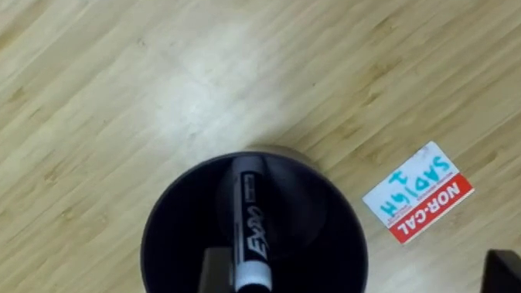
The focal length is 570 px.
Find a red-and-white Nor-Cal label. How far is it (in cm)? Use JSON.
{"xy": [427, 186], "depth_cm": 32.4}
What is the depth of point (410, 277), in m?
0.34
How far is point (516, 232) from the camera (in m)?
0.33
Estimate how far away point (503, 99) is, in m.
0.31
